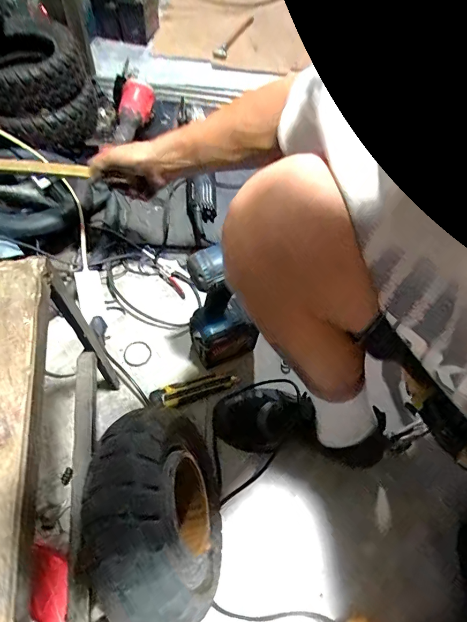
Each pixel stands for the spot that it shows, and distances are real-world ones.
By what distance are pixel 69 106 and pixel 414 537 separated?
1.09 meters

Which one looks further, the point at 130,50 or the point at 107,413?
the point at 130,50

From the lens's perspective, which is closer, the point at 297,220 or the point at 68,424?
the point at 297,220

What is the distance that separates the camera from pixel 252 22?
4.291 feet

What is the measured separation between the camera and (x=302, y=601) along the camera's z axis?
23.16 inches

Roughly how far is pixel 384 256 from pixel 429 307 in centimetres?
4.9

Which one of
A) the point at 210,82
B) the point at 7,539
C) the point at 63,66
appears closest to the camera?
the point at 7,539

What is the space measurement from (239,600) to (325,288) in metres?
0.54

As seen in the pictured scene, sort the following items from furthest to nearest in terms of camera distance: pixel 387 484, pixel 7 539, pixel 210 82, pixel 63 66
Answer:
pixel 210 82, pixel 63 66, pixel 387 484, pixel 7 539

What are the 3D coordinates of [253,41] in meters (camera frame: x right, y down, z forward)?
(0.064, -0.887, 1.307)

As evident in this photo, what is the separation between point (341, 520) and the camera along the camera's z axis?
24.61 inches

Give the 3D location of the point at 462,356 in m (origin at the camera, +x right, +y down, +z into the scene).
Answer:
(0.156, 0.031, 0.271)

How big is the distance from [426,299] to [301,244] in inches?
3.89

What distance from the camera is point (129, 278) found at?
84.9 cm

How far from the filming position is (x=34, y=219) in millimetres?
779

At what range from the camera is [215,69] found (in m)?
1.21

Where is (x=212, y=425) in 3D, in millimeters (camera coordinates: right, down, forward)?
(-36, 196, 679)

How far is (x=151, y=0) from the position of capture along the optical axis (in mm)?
1245

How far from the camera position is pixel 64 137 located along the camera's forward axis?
932mm

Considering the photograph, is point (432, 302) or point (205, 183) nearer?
point (432, 302)

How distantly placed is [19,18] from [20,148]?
0.35 meters

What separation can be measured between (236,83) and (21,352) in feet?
3.87

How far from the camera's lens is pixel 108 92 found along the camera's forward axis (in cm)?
107.4
